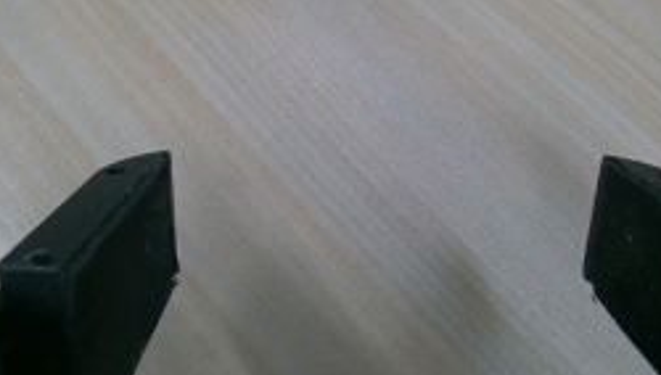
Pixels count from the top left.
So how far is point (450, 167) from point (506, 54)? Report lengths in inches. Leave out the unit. 1.4
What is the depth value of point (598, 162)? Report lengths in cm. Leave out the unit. 14.0
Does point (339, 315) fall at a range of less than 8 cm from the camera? No
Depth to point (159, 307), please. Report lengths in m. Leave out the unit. 0.090
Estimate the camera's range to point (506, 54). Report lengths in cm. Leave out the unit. 14.5
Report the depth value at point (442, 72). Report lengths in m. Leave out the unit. 0.142
